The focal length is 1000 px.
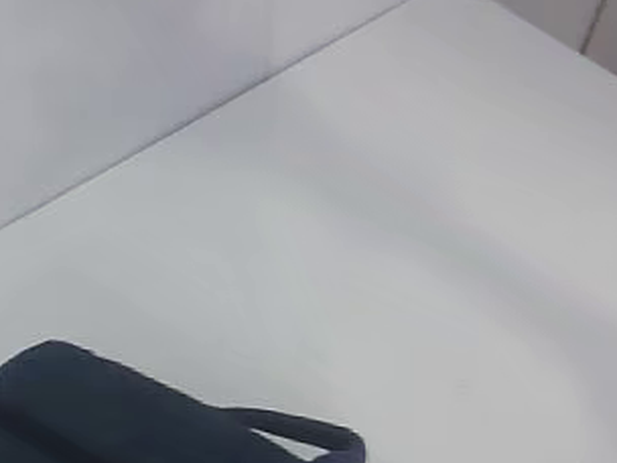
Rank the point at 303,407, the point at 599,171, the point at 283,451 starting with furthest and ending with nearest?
the point at 599,171
the point at 303,407
the point at 283,451

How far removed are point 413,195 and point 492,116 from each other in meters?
0.14

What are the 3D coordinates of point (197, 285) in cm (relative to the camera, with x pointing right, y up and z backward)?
(-8.0, -3.9, -72.1)

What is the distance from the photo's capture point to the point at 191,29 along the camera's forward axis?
0.78 meters

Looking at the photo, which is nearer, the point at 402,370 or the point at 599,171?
the point at 402,370

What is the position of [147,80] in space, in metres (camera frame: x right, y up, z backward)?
(-0.122, 0.114, -0.770)

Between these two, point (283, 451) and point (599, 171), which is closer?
point (283, 451)

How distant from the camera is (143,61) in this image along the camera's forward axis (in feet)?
2.47

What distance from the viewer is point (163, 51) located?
766 mm

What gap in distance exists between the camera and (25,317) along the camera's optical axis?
2.240 ft

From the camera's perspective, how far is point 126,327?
2.253 feet

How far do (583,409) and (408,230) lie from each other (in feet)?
0.64

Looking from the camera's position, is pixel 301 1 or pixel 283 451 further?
pixel 301 1

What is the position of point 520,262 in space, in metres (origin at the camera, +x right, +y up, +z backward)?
(0.167, -0.025, -0.780)

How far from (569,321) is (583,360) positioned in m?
0.04

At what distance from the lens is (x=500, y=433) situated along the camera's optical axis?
0.66m

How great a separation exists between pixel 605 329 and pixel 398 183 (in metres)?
0.20

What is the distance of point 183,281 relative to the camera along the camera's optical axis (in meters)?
0.72

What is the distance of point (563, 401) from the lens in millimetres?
690

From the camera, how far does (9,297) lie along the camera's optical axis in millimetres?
693

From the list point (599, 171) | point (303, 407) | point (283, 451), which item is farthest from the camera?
point (599, 171)

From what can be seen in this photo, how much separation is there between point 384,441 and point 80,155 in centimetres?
31.3

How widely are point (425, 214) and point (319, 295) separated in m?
0.13
